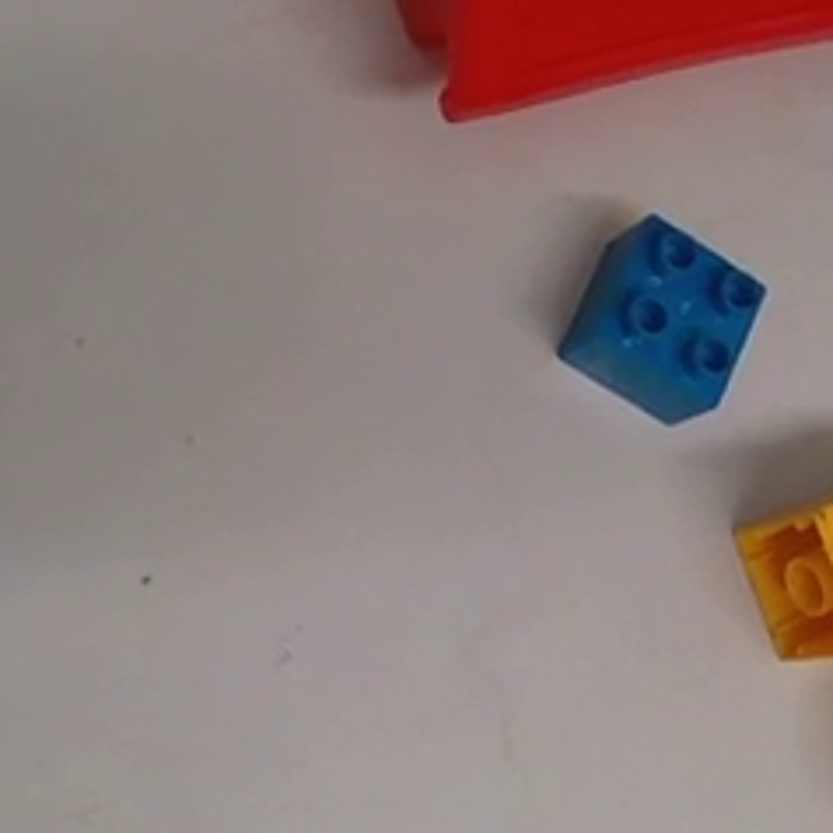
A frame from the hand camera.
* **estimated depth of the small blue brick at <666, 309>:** 0.282 m
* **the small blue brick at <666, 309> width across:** 0.034 m
